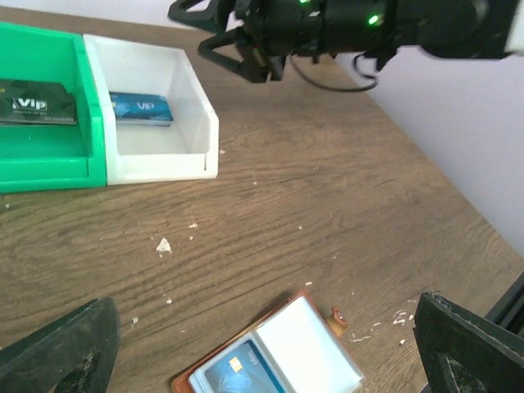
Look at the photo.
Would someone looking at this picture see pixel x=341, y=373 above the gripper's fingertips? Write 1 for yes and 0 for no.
0.
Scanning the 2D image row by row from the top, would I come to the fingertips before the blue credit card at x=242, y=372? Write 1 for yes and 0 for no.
1.
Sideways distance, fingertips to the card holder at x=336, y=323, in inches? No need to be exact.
Something like 3 inches right.
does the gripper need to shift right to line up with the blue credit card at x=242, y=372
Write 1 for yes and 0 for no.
0
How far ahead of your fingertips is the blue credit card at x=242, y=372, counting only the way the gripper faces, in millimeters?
Roughly 115 millimeters ahead of the tips.
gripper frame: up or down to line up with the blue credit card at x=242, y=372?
It's down.
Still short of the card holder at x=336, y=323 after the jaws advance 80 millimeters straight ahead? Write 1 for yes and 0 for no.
1
